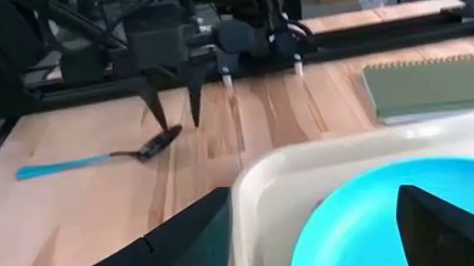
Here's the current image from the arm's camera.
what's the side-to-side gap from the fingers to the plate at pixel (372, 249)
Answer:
Right 6.0 centimeters
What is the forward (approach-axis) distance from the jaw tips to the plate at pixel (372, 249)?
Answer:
16.5 centimeters
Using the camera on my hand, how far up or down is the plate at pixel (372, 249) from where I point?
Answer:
Down 13.9 centimeters
